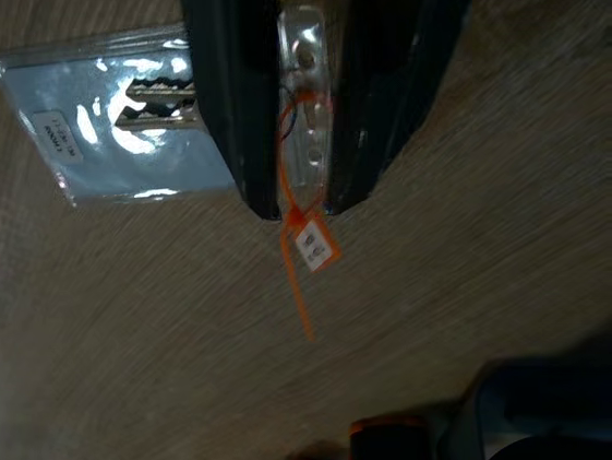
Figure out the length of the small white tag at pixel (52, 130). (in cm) 2.0 centimeters
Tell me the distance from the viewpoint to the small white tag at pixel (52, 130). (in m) 0.158 meters
